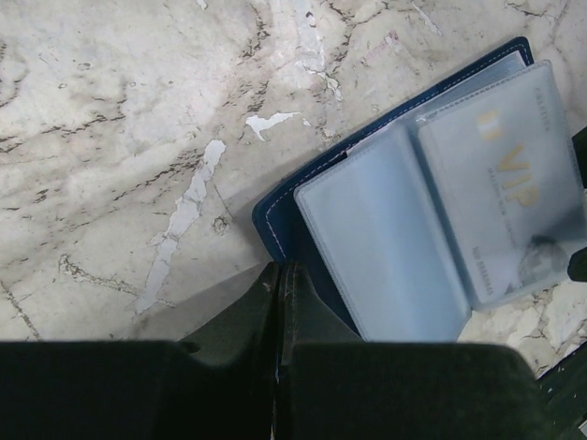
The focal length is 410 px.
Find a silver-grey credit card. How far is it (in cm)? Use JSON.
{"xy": [495, 139], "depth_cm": 16.2}
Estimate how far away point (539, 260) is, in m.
0.176
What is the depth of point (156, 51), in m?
0.130
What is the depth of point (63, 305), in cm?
12.4
